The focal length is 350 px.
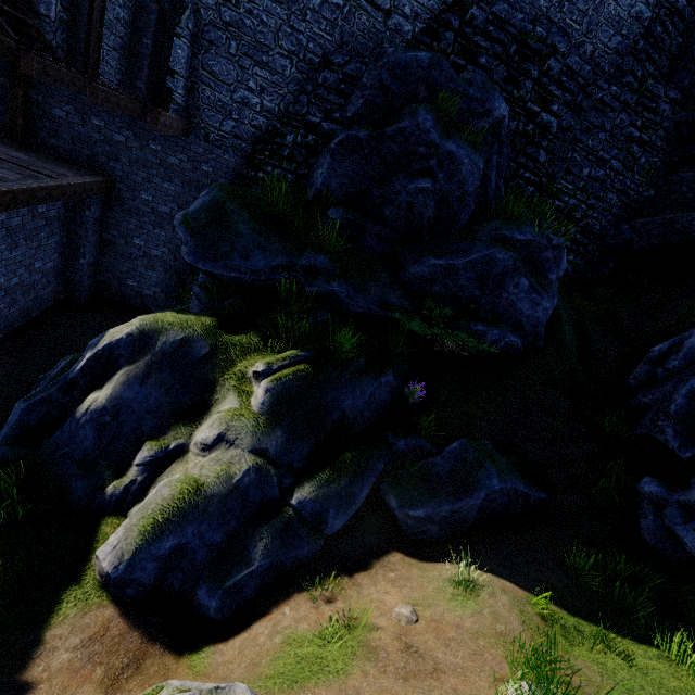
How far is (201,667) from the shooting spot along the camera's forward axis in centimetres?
455

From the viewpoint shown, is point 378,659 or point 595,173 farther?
point 595,173

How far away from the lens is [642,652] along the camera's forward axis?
4.95 metres

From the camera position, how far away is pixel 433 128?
324 inches

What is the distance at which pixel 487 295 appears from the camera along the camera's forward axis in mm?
8719

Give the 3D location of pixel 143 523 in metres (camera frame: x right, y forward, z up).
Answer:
(-2.79, 4.76, -2.42)

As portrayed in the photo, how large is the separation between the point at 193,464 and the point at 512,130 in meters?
13.2

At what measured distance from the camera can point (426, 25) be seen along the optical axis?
10.3m

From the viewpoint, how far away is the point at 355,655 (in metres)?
4.26

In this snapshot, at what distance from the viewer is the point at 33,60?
704cm

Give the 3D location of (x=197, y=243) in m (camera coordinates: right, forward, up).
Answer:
(-3.27, 7.55, 2.25)

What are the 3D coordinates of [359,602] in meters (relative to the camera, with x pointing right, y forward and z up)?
(0.19, 5.37, -3.93)

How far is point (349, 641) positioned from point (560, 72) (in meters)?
15.8

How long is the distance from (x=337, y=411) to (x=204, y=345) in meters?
2.72

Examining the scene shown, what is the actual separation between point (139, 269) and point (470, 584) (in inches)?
507

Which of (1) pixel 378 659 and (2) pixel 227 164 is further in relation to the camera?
(2) pixel 227 164

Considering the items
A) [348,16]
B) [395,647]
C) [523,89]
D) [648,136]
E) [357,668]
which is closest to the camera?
[357,668]

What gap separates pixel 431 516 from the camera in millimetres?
6430

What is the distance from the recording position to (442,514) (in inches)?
255

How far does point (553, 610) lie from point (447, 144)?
933 cm

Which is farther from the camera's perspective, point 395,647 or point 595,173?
point 595,173

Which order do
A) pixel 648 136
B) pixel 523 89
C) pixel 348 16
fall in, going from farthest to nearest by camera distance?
pixel 648 136 → pixel 523 89 → pixel 348 16

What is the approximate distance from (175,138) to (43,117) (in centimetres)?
339
